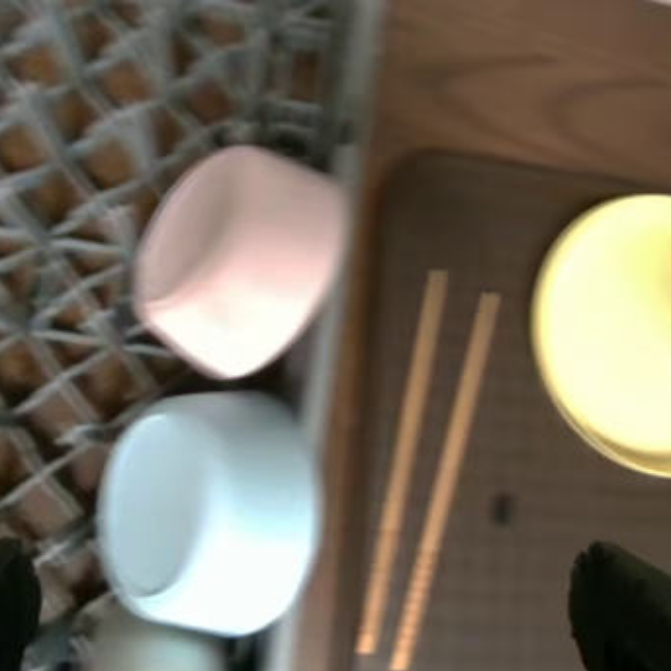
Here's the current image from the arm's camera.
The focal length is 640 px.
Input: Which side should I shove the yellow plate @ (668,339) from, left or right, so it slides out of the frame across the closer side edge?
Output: Left
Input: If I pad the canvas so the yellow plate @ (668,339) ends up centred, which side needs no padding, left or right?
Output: Left
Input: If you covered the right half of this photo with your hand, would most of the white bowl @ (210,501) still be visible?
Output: Yes
